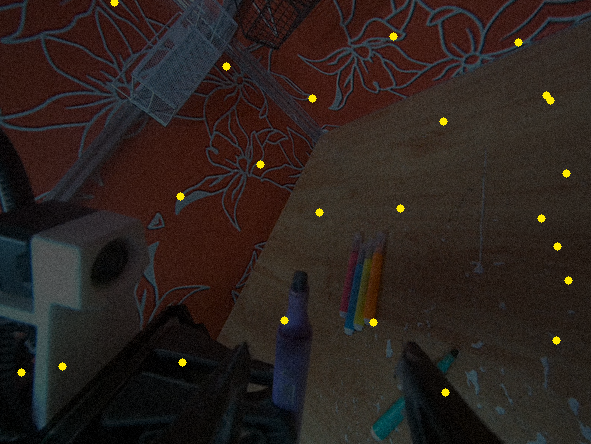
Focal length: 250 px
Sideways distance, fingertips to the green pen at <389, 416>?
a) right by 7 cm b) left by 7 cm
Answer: a) right by 7 cm
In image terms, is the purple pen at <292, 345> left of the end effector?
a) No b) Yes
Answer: b) Yes
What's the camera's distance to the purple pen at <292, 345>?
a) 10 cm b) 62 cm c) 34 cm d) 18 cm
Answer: a) 10 cm
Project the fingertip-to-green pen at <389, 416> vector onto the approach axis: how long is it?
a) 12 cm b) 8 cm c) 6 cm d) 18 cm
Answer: b) 8 cm
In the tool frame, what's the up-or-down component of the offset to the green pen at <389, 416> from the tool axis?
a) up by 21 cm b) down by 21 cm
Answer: b) down by 21 cm
